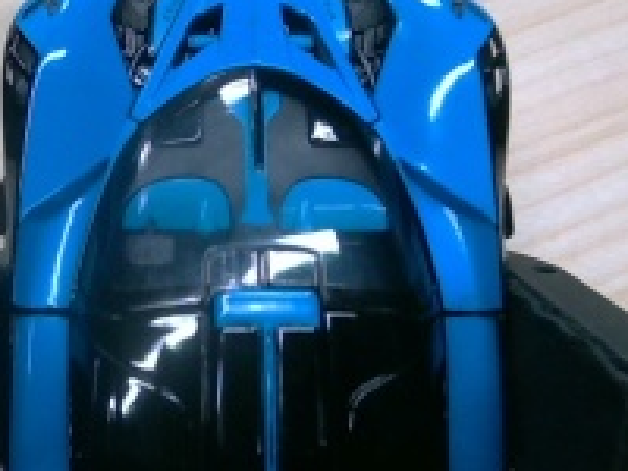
depth at the surface at column 67, row 17:
0.086 metres
depth to the toy car at column 252, row 281:
0.080 metres
real distance the toy car at column 252, row 281 to the surface at column 67, row 17:
0.043 metres
the surface at column 623, row 350 camera distance:
0.074 metres
the surface at column 547, row 293 depth value:
0.085 metres
estimated depth of the surface at column 331, row 312:
0.081 metres
